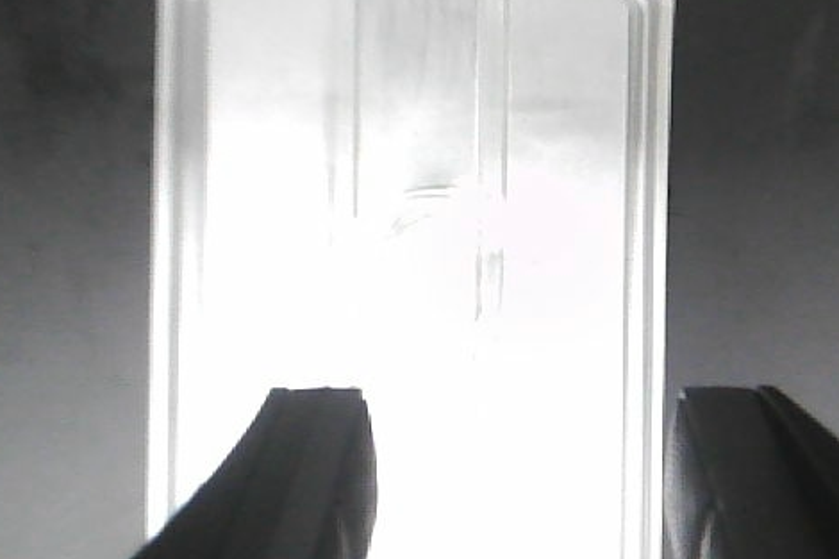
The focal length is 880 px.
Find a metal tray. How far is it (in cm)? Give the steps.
Location: (413, 131)
Edges: (151, 300), (662, 311)
Size in the image = sqrt((662 - 151)**2 + (311 - 300)**2) = 511 px
True size ~ 15.0 cm
Depth = focal length * true size / size in the image = 880 * 15.0 / 511 = 25.8 cm
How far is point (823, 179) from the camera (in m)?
0.270
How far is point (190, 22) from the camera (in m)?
0.259
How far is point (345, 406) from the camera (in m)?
0.103
